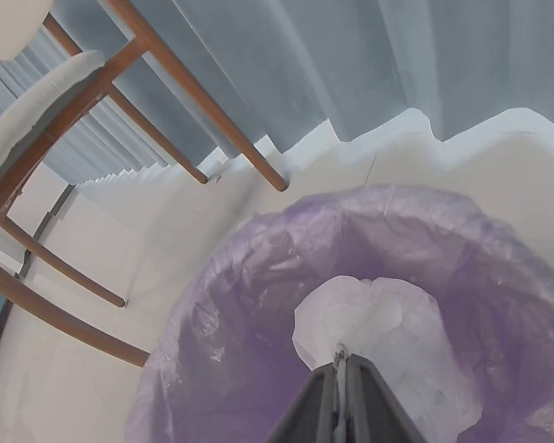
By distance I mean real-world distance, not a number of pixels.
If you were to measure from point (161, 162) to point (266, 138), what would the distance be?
0.492 meters

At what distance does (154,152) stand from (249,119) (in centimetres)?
49.3

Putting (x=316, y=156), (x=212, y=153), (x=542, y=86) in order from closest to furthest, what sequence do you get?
(x=542, y=86)
(x=316, y=156)
(x=212, y=153)

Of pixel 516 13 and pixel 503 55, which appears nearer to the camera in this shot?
pixel 516 13

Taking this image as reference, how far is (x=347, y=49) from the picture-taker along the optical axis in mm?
378

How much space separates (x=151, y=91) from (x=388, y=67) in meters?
0.606

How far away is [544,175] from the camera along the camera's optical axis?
0.262 m

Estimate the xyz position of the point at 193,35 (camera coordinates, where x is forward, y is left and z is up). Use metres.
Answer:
(0.529, 0.202, 0.401)

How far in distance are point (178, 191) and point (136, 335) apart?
0.489m

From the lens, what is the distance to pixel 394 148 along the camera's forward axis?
0.477 meters

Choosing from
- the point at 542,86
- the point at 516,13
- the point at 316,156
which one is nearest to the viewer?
the point at 516,13

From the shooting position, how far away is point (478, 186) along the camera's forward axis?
32.7 centimetres

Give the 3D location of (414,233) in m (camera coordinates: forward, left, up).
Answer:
(0.121, -0.068, -0.006)

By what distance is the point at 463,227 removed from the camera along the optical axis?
101mm

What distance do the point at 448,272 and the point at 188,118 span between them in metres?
0.803

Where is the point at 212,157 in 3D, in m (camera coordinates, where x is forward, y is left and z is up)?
(0.872, 0.212, 0.206)

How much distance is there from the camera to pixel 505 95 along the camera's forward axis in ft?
1.000

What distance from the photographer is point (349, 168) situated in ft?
1.706

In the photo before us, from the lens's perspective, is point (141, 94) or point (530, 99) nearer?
point (530, 99)

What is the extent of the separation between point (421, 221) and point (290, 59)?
0.499 metres

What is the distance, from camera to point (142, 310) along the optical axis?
2.340 ft

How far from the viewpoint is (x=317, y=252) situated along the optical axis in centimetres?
14.9

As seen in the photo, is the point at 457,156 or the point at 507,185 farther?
the point at 457,156
